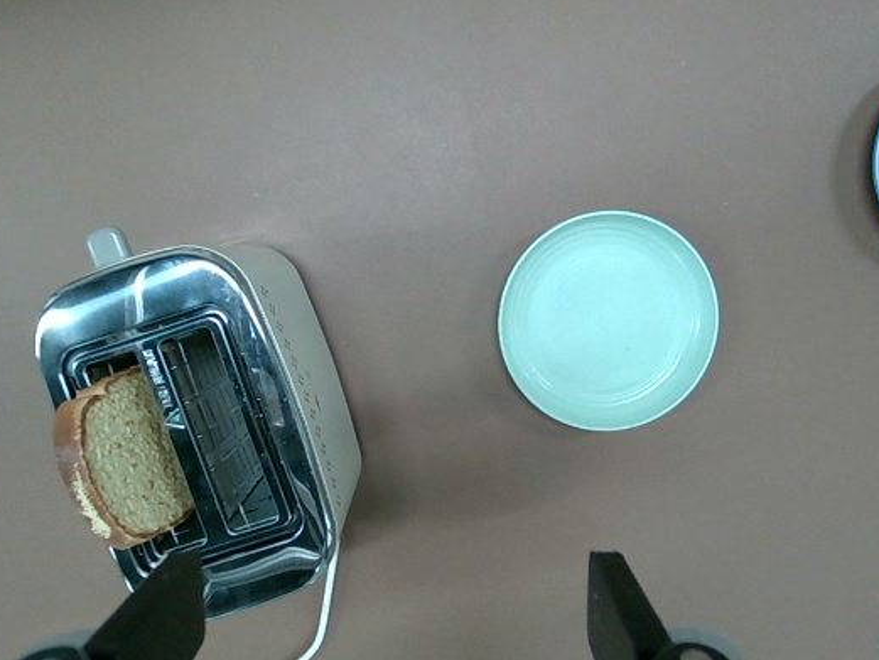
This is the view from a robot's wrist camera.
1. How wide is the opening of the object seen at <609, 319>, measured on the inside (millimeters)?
roughly 185 millimetres
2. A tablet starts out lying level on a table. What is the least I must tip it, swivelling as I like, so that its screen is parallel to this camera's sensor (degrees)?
roughly 8°
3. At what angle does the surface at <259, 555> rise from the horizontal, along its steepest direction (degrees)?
roughly 5°
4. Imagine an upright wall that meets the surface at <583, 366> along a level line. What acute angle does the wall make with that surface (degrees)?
roughly 89°
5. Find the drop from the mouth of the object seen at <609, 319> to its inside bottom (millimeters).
roughly 13 millimetres
